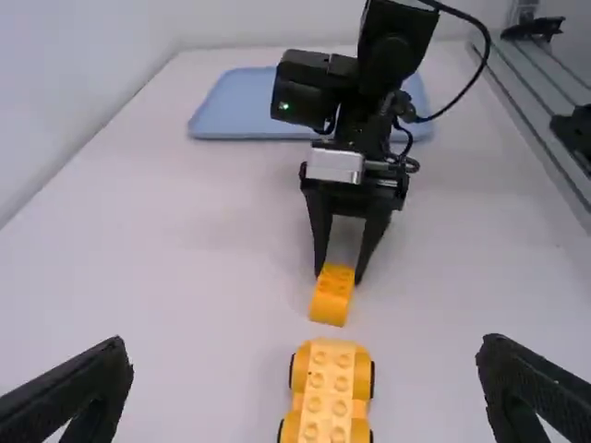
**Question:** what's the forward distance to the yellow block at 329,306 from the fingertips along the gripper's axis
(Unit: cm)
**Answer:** 17.6

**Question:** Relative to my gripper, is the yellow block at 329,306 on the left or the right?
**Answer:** right

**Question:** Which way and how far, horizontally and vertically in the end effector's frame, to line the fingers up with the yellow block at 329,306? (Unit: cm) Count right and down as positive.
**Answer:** (2.1, 12.6)

